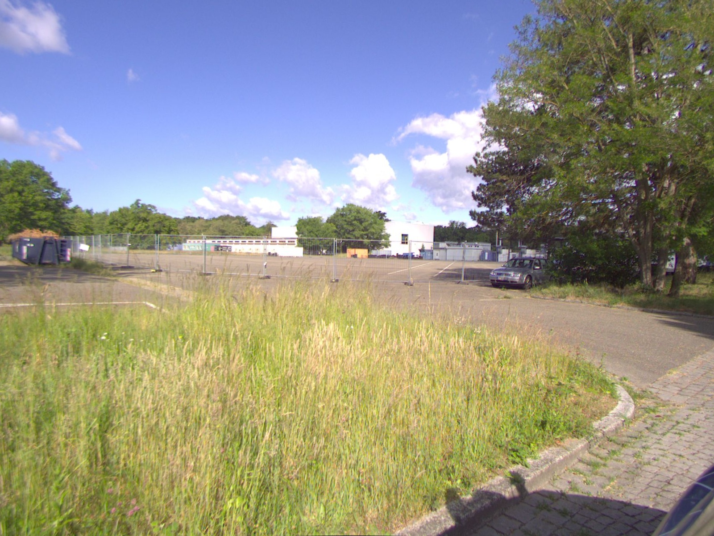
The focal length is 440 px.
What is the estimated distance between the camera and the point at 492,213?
24202 millimetres

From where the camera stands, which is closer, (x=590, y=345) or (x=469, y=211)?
(x=590, y=345)

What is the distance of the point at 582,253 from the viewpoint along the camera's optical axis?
60.4 ft

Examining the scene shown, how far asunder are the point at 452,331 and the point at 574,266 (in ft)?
48.1

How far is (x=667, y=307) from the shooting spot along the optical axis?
44.3 ft

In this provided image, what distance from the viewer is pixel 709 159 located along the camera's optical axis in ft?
36.1

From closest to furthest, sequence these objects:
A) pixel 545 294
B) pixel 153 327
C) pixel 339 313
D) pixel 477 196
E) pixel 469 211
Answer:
pixel 153 327 < pixel 339 313 < pixel 545 294 < pixel 469 211 < pixel 477 196

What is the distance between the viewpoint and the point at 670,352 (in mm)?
7402

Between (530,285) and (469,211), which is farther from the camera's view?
(469,211)

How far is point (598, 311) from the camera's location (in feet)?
41.1

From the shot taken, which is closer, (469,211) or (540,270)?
(540,270)

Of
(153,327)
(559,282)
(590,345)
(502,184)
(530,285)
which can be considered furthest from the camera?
(502,184)

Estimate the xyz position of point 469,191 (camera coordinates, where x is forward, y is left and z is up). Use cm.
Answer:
(2735, -692, 455)

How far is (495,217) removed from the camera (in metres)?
24.8

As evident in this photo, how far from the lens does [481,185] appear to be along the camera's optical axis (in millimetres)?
24701

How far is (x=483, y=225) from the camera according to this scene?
2543 cm

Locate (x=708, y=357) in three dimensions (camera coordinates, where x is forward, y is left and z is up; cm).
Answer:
(729, -572, -140)

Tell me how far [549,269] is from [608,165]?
14.5 feet

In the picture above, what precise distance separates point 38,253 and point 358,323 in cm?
2724

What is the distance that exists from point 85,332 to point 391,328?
3999 millimetres

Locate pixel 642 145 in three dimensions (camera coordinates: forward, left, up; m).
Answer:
(14.02, -9.01, 3.70)

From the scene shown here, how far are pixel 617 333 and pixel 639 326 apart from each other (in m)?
1.20

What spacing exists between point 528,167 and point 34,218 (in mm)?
81630
